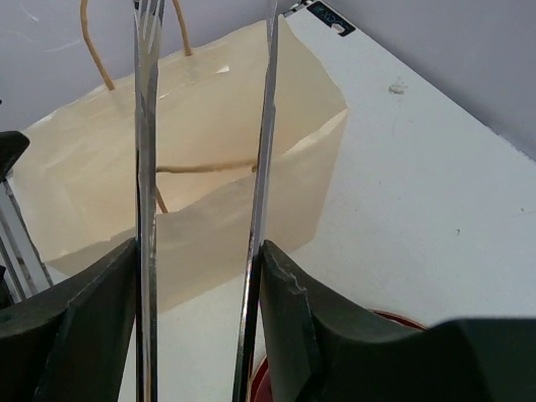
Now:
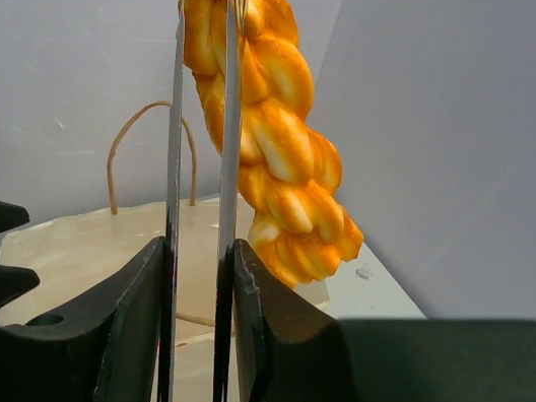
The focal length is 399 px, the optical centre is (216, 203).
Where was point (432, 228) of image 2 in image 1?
[470, 13]
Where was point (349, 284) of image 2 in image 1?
[383, 103]
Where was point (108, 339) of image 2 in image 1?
on the gripper
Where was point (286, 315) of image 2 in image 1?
on the gripper
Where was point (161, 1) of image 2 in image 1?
out of view
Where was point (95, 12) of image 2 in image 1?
out of view
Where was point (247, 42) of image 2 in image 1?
out of view
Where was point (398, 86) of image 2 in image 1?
out of view
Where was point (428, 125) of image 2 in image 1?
out of view
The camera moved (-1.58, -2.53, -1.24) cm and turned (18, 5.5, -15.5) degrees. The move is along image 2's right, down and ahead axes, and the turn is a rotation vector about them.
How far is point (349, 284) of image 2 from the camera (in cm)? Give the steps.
Same point in image 1: (383, 103)
Lens distortion: small
Without the rotation = (383, 103) rotated by (-18, -5.5, 15.5) degrees = (341, 271)
Parallax in y = 271 - 284 = -13 px
Pixels from centre = 271 - 203 = 68 px
Depth = (focal length * move down - pixels from centre * move ahead) / parallax = (399 * (-2.53) - 68 * (-1.24)) / (-13) = (-1009.47 - (-84.32)) / (-13) = -925.15 / (-13) = 71.2 cm
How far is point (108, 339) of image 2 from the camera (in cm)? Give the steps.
Same point in image 1: it moves with the camera, so can't triangulate
Depth ~ 7.0 cm
